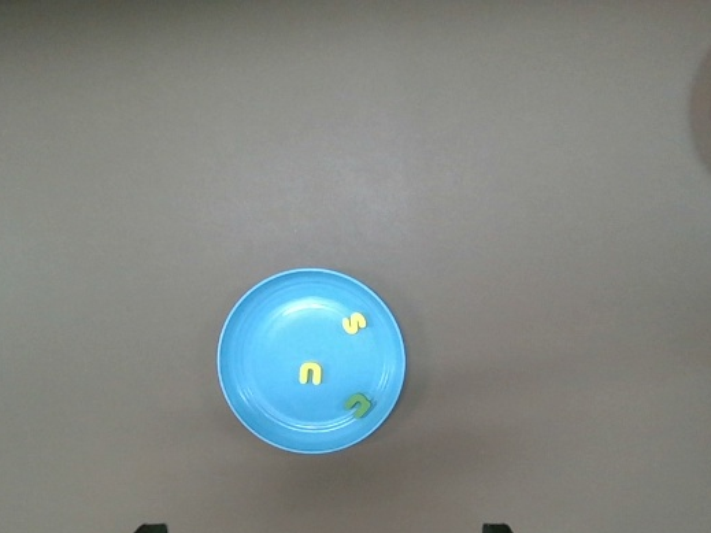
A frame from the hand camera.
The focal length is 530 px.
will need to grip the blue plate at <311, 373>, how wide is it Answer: 197 mm
